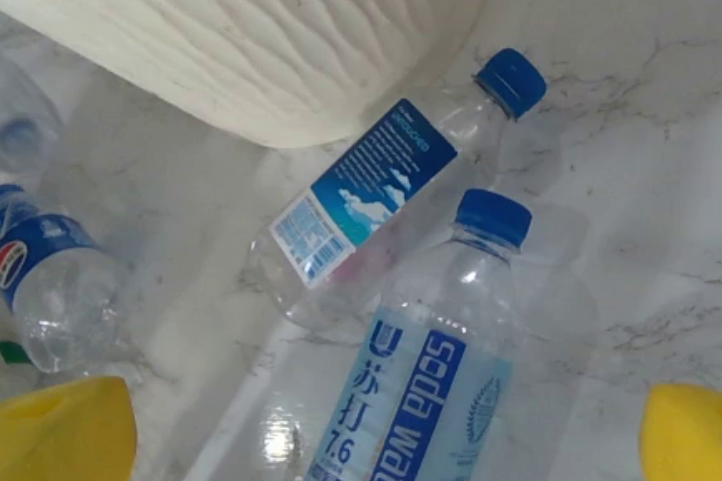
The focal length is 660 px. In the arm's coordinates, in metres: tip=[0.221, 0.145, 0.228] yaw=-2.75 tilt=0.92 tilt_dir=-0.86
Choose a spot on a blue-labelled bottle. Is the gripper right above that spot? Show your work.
Blue-labelled bottle: at (375, 207)
Spot straight below the gripper: (584, 446)
Gap right in the image ≈ -0.071 m
Gap up in the image ≈ 0.098 m
Image right, in the arm's axes = (cos(yaw), sin(yaw)) = (cos(-2.75), sin(-2.75)) = (-0.924, -0.382)
Image up, in the arm's axes = (-sin(yaw), cos(yaw)) = (0.382, -0.924)
Move = gap right * image right + gap up * image up = -0.071 * (-0.924, -0.382) + 0.098 * (0.382, -0.924) = (0.103, -0.063) m
New position = tip + move = (0.221, 0.145) + (0.103, -0.063) = (0.324, 0.082) m
Length of the move = sqrt(0.103^2 + (-0.063)^2) = 0.121 m
Lined up (within 0.02 m)? 0.121 >= 0.02, so no
